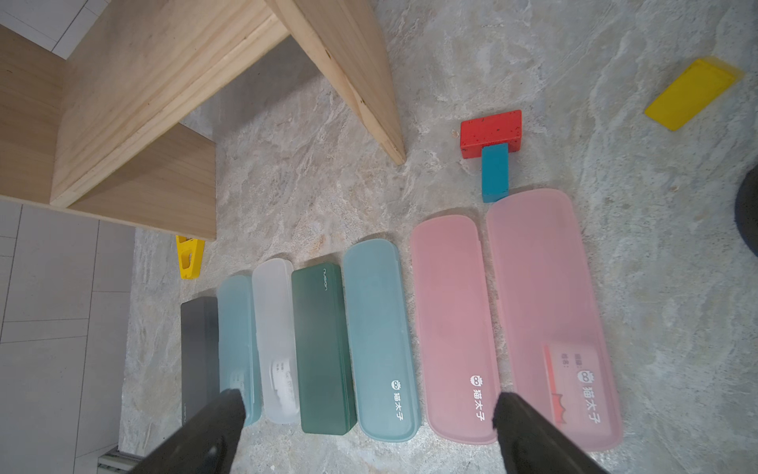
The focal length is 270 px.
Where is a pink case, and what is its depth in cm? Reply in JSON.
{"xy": [454, 320], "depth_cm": 29.7}
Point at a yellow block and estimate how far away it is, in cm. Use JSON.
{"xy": [677, 101], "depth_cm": 22.6}
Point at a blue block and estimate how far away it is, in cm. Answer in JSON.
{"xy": [496, 152], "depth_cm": 27.7}
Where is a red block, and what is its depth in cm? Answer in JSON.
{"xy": [496, 129], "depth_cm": 27.6}
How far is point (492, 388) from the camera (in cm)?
27.0
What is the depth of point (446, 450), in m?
0.286
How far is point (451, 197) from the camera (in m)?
0.317
